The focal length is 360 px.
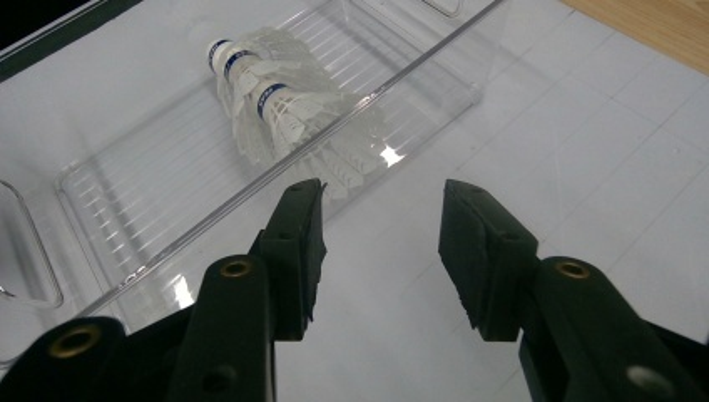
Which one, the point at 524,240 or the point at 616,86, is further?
the point at 616,86

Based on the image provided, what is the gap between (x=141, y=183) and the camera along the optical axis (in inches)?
9.28

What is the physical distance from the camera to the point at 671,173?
0.195m

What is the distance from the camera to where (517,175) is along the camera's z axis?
0.206 meters

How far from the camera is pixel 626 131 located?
209 mm

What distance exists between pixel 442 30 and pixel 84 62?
0.284 meters

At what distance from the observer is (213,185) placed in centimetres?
22.8

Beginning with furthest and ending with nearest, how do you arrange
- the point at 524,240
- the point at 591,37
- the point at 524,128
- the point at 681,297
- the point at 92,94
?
the point at 92,94, the point at 591,37, the point at 524,128, the point at 681,297, the point at 524,240

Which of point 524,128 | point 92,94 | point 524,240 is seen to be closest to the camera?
point 524,240

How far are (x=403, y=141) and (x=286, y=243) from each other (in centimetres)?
16.2

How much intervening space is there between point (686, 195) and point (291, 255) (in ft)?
0.722

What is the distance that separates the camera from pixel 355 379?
173mm

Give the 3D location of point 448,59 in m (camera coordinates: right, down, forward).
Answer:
(0.065, -0.096, 0.246)

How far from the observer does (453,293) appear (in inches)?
7.22

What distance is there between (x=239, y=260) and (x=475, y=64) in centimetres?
22.4

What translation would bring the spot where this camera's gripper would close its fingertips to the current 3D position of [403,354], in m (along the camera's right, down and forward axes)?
(0.015, 0.067, 0.062)

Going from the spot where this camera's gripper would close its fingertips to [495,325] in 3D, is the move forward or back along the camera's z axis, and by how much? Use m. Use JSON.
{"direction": "back", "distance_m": 0.035}

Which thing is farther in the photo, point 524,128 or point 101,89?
point 101,89

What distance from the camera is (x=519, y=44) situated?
0.246 metres

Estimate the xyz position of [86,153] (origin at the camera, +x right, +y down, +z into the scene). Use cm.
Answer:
(-18.8, -3.3, 25.3)

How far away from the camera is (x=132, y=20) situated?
308 millimetres

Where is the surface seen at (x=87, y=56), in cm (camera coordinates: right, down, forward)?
(-21.8, -11.8, 29.5)

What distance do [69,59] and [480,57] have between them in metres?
0.324

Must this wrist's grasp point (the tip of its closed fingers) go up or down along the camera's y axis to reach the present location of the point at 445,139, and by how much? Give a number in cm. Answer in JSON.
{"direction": "up", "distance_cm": 4.4}

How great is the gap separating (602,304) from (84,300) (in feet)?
0.816

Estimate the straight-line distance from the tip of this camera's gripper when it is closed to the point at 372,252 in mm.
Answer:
88

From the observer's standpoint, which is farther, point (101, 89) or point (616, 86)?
point (101, 89)
